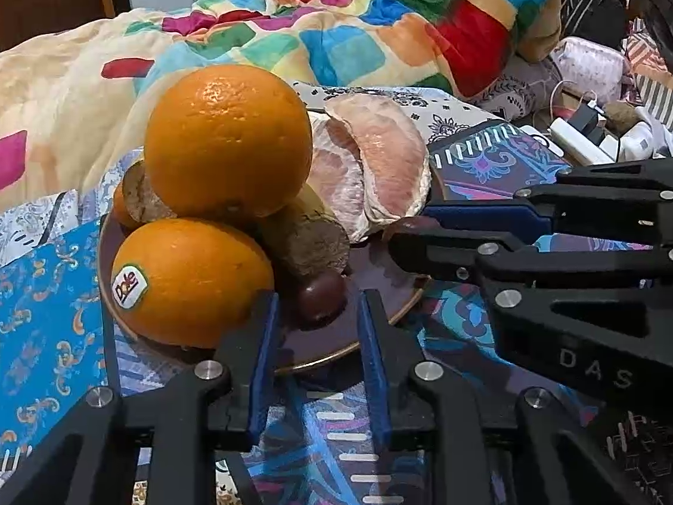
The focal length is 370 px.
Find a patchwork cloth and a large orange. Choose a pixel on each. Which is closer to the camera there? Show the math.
Patchwork cloth: at (46, 115), depth ≈ 38.2 cm
Large orange: at (228, 142), depth ≈ 11.3 cm
Compare the depths: 11.3 < 38.2
Answer: large orange
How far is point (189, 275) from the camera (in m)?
0.110
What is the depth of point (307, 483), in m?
0.109
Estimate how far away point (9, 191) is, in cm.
33.1
